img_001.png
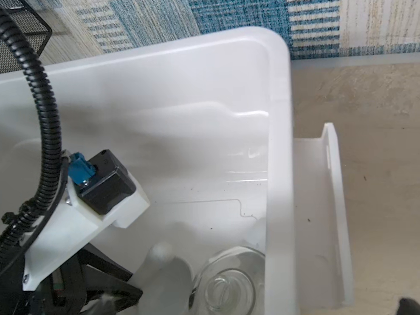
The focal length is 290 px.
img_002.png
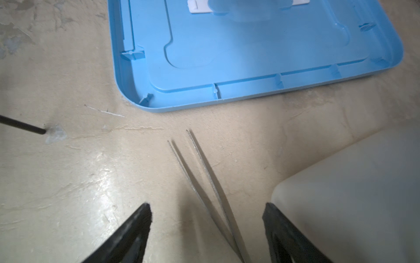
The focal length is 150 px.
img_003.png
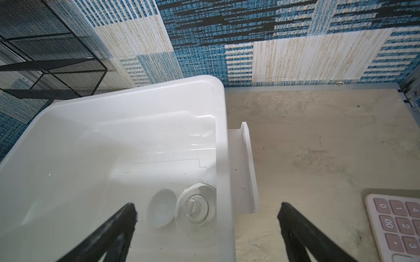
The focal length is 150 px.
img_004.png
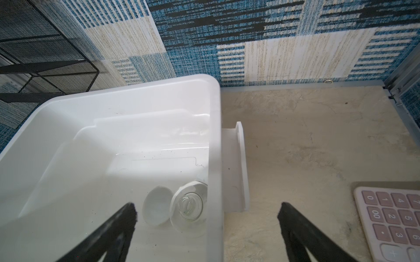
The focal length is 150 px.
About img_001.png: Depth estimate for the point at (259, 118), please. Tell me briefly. 24.8 centimetres or so.
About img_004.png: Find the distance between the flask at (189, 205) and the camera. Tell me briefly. 23.0 centimetres, roughly.
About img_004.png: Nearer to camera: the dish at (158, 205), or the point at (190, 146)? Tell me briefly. Going with the dish at (158, 205).
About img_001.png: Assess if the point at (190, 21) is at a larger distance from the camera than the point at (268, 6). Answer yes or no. Yes.
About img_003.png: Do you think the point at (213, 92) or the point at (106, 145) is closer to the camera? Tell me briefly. The closer one is the point at (213, 92).
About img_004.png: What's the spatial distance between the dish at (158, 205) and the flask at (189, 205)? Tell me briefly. It comes to 8.5 centimetres.
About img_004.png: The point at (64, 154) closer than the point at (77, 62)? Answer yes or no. Yes.
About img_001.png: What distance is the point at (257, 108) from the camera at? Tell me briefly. It's 24.0 centimetres away.
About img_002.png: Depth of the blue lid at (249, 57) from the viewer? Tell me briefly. About 17.0 centimetres.
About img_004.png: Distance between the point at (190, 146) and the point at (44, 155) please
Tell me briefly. Close to 26.0 centimetres.
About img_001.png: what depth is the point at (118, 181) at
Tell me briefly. Around 20.2 centimetres.
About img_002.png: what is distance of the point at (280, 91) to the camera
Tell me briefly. I'd say 15.8 centimetres.
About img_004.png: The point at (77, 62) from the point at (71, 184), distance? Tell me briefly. Just about 32.2 centimetres.
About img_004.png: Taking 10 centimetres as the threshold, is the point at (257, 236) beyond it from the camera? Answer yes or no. Yes.
